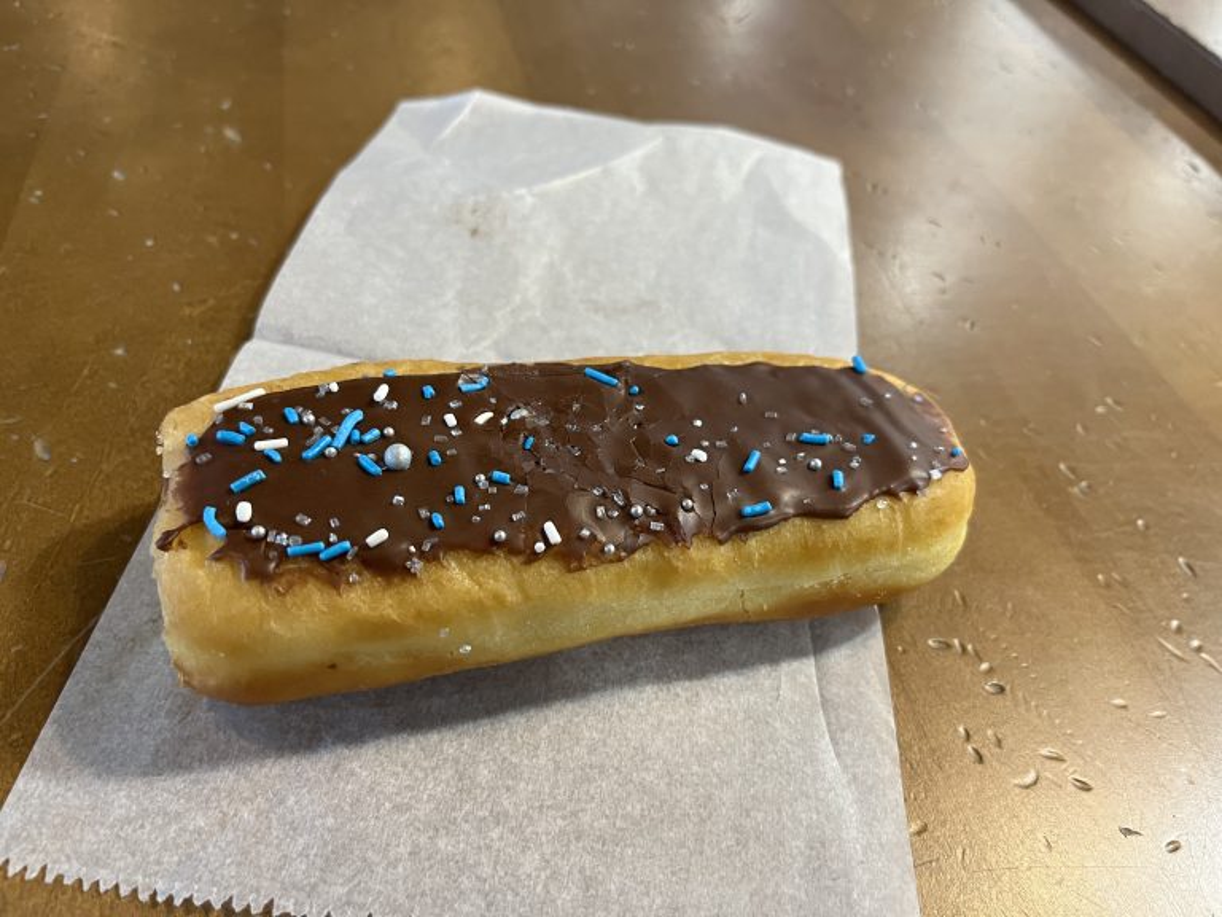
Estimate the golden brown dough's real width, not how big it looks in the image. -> 5.1 cm.
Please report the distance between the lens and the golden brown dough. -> 18.5 cm.
